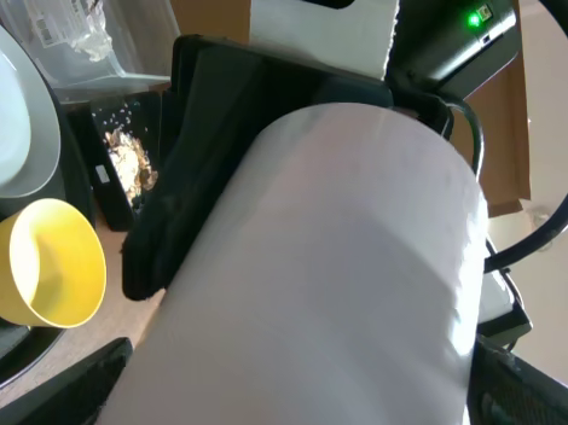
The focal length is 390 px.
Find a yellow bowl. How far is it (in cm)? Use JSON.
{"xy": [40, 265], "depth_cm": 38.6}
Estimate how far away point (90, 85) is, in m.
0.504
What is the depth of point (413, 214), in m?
0.082
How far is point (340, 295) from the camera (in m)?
0.072
